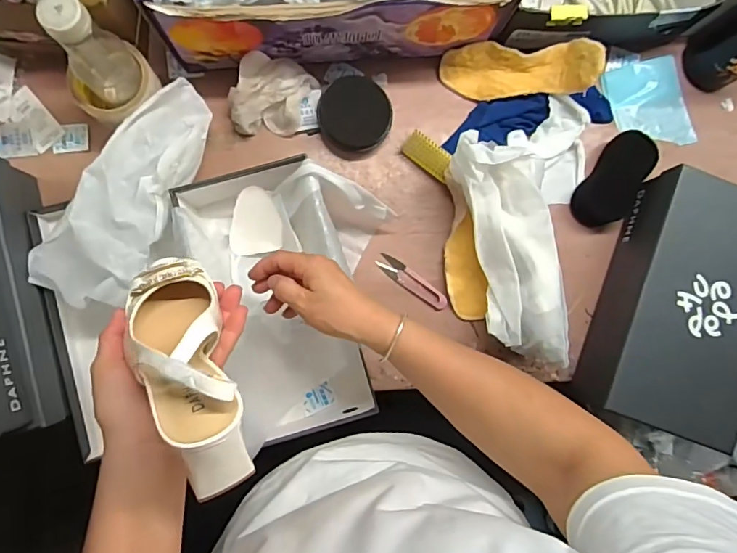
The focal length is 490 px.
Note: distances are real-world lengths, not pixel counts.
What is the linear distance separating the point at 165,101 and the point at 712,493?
1.991 feet

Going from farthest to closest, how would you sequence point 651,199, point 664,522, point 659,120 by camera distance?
point 659,120
point 651,199
point 664,522

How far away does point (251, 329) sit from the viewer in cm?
55.8

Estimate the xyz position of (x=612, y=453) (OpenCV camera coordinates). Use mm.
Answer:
(180, 130, 363)

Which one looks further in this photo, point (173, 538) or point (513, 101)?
point (513, 101)

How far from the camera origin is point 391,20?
1.779 ft

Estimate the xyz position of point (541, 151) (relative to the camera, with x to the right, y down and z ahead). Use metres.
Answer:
(0.224, -0.162, 0.639)

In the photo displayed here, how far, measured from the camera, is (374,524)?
1.041ft

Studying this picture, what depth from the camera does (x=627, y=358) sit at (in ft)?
1.815

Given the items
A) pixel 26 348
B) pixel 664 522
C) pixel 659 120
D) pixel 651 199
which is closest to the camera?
pixel 664 522

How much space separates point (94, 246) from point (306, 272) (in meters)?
0.236

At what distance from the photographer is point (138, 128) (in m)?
0.542

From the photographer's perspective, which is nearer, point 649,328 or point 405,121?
point 649,328

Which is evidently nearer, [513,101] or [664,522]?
[664,522]

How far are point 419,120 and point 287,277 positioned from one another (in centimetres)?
31.8

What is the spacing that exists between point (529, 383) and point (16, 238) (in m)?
0.554

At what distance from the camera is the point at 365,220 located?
1.969 ft

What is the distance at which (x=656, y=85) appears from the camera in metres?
0.673

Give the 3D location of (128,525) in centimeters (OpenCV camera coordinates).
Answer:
(-16.2, 16.8, 33.0)

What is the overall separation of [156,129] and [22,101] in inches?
8.15

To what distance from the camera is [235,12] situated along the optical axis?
19.58 inches

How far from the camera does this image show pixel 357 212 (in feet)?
1.946

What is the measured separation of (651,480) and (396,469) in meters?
0.194
